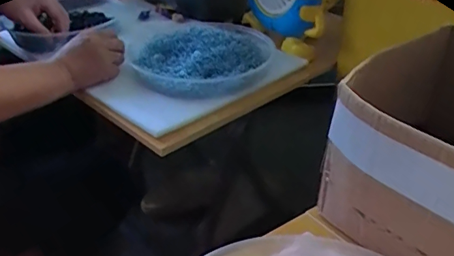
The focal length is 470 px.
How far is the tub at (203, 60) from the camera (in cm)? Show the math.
Edge pixels: (132, 59), (274, 58)
Actual size ~ 23.0 cm
Size in the image = sqrt((274 - 132)**2 + (59 - 58)**2) = 142 px
Depth = focal length * actual size / size in the image = 470 * 23.0 / 142 = 76.1 cm
